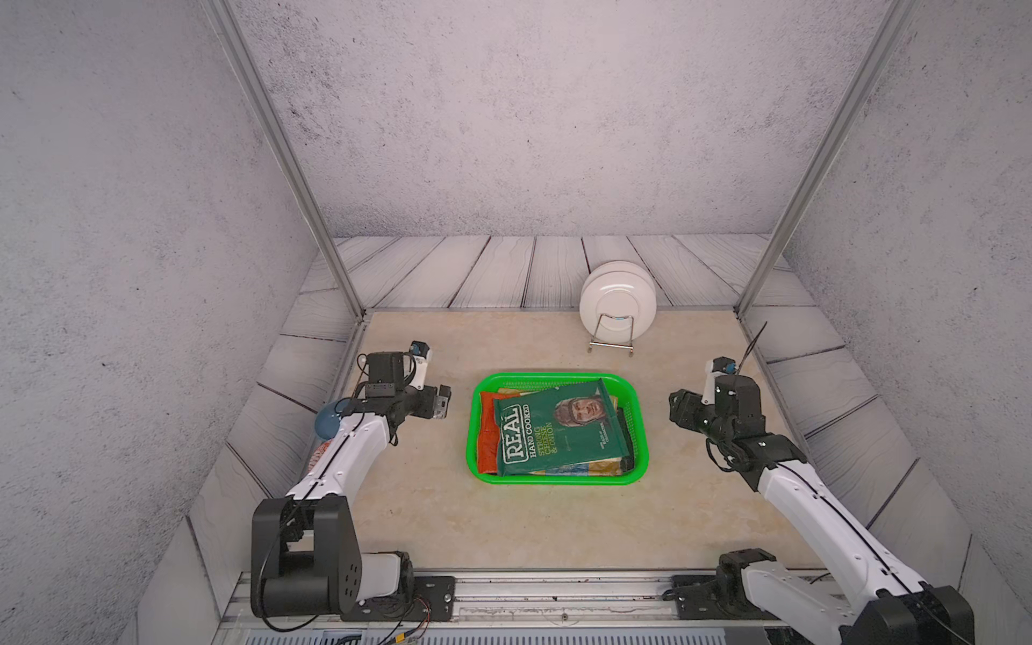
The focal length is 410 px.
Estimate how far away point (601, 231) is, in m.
1.067
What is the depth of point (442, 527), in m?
0.838
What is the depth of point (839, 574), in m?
0.455
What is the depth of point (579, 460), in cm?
79.8
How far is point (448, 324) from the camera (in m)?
1.220
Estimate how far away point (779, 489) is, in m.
0.534
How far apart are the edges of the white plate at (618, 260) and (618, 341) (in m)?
0.213
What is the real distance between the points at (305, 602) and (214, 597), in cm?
47.3
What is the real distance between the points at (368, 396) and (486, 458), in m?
0.280
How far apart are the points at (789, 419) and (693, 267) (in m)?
0.471
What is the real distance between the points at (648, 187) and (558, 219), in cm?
22.8
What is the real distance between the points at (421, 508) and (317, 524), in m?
0.473
